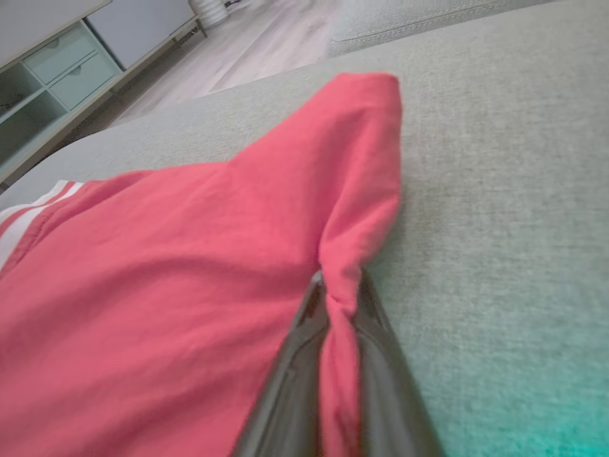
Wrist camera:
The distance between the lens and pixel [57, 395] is 0.091 m.
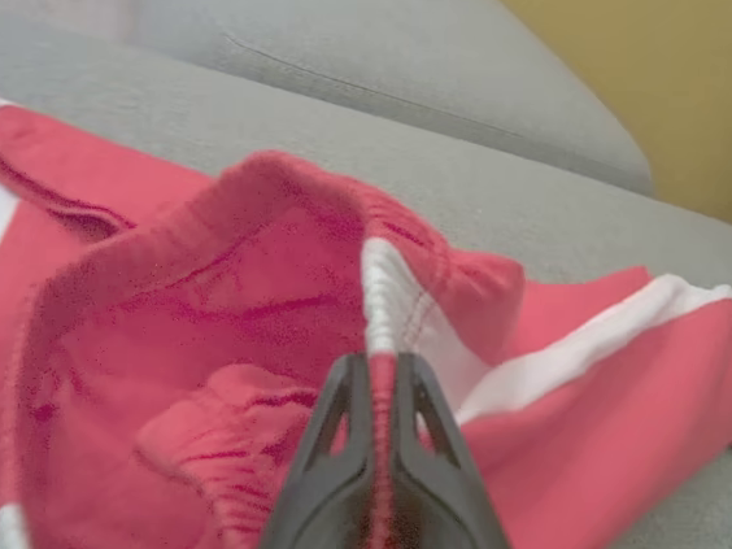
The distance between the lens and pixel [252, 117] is 0.321 m.
